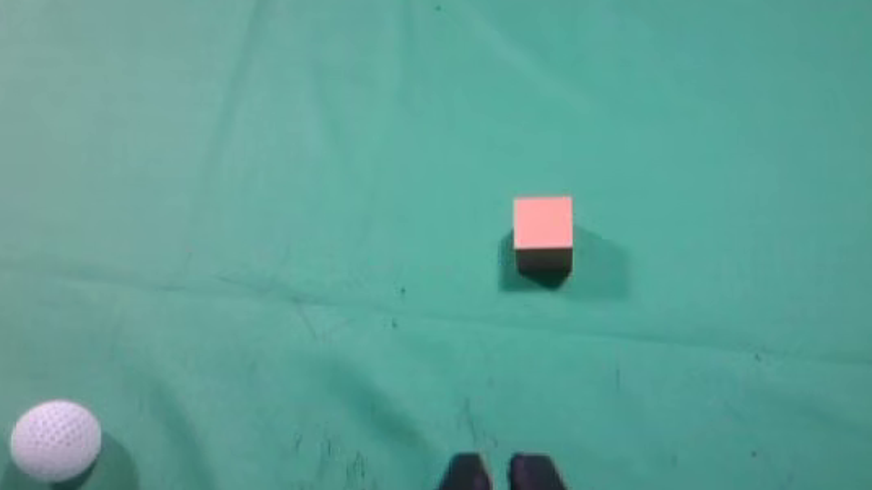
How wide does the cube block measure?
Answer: 3.0 centimeters
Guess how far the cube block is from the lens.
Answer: 42.3 centimeters
